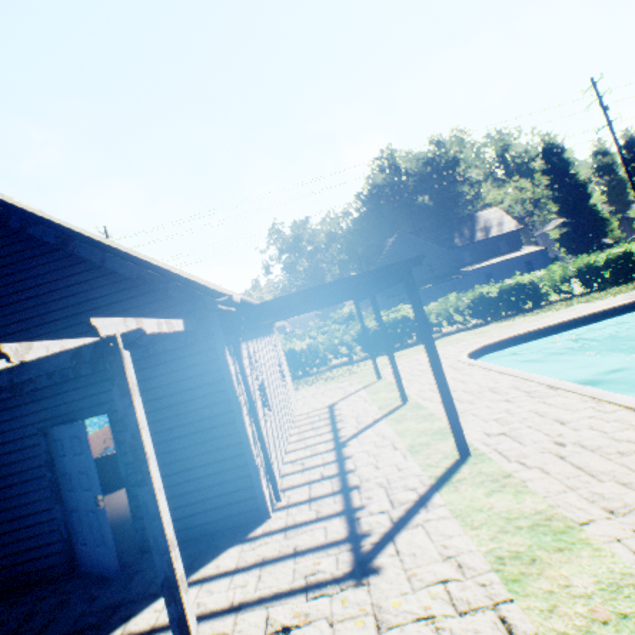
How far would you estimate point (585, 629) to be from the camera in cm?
362

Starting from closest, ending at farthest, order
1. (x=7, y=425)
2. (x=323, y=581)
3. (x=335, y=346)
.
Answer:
(x=323, y=581) → (x=7, y=425) → (x=335, y=346)

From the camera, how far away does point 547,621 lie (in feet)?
12.4

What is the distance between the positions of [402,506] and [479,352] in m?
12.6

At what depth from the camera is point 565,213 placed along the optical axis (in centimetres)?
5243

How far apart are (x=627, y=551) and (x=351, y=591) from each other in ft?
8.14

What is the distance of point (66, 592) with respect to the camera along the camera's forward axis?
6.55 meters

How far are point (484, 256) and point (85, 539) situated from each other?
6218 centimetres

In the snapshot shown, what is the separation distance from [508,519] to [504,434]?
2.82 metres

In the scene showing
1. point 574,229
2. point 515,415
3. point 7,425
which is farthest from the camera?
point 574,229

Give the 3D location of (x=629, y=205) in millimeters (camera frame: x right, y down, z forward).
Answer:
(53672, -19753, 81507)

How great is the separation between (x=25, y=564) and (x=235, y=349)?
457 cm

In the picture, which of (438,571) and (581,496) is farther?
(581,496)

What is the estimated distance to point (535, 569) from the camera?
4.41 meters

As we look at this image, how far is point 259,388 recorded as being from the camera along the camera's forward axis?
33.6 ft

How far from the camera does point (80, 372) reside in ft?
23.3

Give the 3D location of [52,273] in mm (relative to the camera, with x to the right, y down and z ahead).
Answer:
(-4354, -724, 7176)

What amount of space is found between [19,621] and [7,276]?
16.1ft

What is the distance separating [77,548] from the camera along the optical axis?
711 cm

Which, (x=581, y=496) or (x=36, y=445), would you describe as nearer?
(x=581, y=496)

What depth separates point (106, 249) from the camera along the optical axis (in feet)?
22.0

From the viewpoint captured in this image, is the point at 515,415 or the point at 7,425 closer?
the point at 7,425

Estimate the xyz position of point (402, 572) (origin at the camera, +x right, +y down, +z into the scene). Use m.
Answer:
(0.83, 2.53, 4.89)
